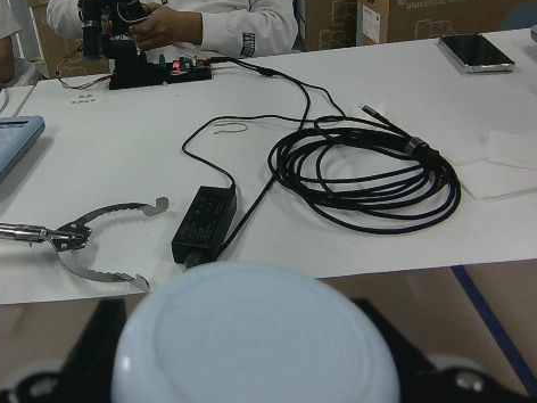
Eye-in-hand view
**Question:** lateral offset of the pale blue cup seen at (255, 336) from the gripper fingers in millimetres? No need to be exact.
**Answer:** right: 2 mm

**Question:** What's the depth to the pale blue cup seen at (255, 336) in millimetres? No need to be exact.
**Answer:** 116 mm

